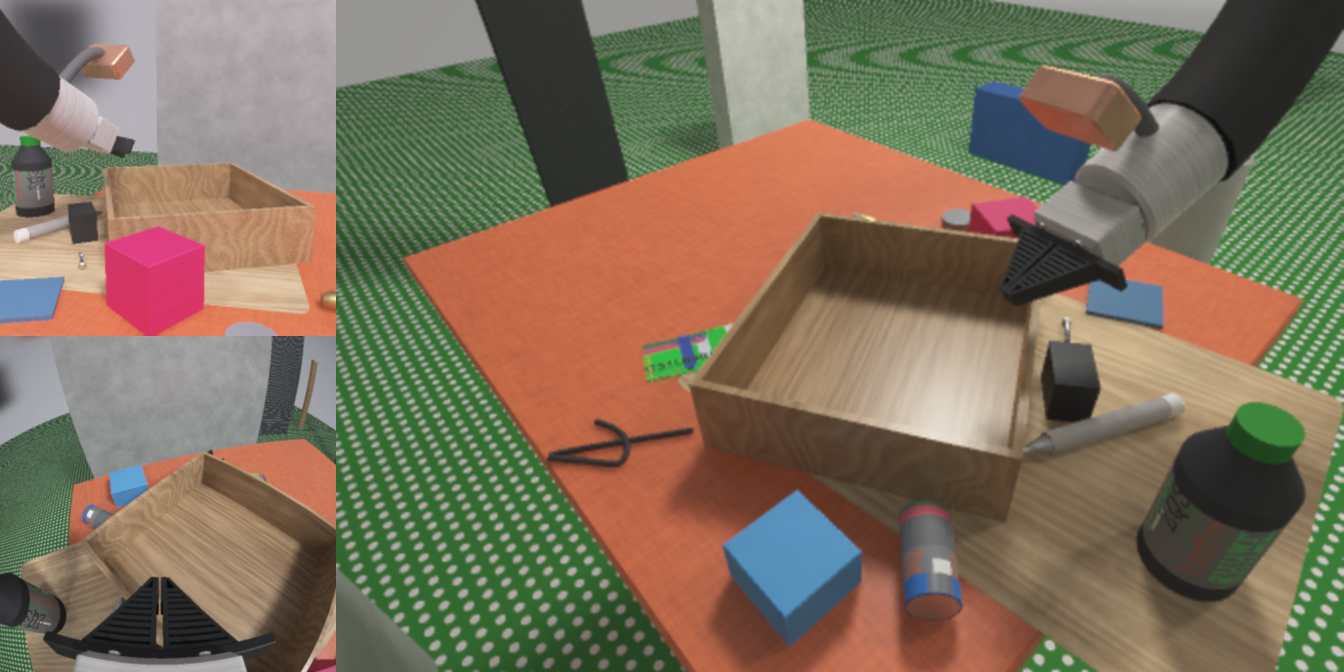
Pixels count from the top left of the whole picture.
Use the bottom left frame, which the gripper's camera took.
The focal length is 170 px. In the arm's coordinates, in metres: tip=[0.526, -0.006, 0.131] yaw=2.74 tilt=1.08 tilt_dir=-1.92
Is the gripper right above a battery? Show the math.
Battery: at (95, 515)
Going straight down, the gripper lands at: (168, 606)
Offset right in the picture ≈ -0.103 m
Offset up in the picture ≈ 0.117 m
Picture right, in the arm's axes = (cos(yaw), sin(yaw)) = (cos(2.74), sin(2.74)) = (-0.920, 0.391)
Picture up, in the arm's axes = (-sin(yaw), cos(yaw)) = (-0.391, -0.920)
Move = offset right × picture right + offset up × picture up = -0.103 × (-0.920, 0.391) + 0.117 × (-0.391, -0.920) = (0.049, -0.148) m
New position = tip + move = (0.526, -0.006) + (0.049, -0.148) = (0.575, -0.154) m
Length of the move = √(0.049² + (-0.148)²) = 0.156 m
Lined up (within 0.02 m)? 0.156 ≥ 0.02, so no
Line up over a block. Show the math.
Block: at (127, 485)
Going straight down, the gripper lands at: (168, 606)
Offset right in the picture ≈ -0.061 m
Offset up in the picture ≈ 0.175 m
Picture right, in the arm's axes = (cos(yaw), sin(yaw)) = (cos(2.74), sin(2.74)) = (-0.920, 0.391)
Picture up, in the arm's axes = (-sin(yaw), cos(yaw)) = (-0.391, -0.920)
Move = offset right × picture right + offset up × picture up = -0.061 × (-0.920, 0.391) + 0.175 × (-0.391, -0.920) = (-0.012, -0.185) m
New position = tip + move = (0.526, -0.006) + (-0.012, -0.185) = (0.514, -0.191) m
Length of the move = √((-0.012)² + (-0.185)²) = 0.185 m
Lined up already (within 0.02 m)? 0.185 ≥ 0.02, so no
